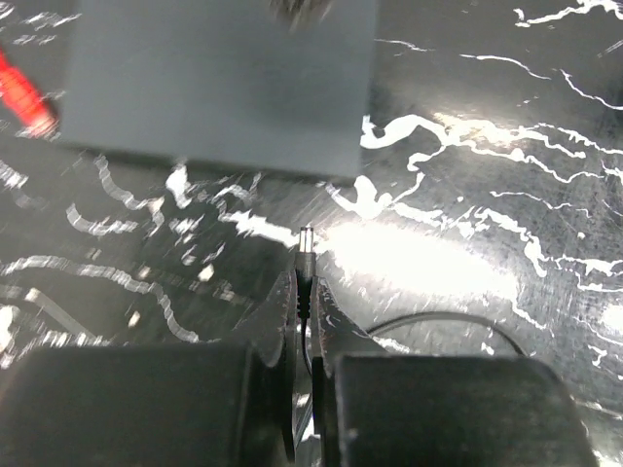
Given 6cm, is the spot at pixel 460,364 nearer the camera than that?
yes
